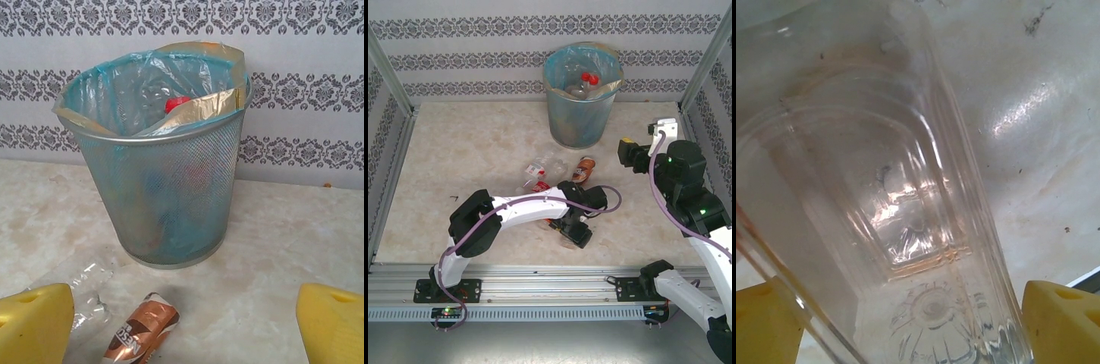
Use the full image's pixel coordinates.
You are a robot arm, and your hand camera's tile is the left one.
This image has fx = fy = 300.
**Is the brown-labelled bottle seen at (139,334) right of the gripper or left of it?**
Left.

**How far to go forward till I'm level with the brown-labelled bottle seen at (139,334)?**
18.9 centimeters.

